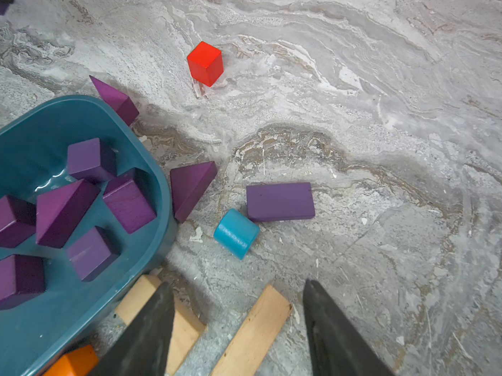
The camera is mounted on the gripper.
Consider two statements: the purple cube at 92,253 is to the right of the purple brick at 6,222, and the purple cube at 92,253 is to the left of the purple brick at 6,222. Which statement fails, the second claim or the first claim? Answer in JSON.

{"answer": "the second claim"}

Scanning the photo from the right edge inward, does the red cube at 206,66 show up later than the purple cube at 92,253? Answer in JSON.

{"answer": "no"}

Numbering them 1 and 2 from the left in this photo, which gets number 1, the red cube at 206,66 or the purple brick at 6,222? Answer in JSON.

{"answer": "the purple brick"}

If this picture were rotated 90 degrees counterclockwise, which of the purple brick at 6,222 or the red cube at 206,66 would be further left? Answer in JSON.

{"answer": "the red cube"}

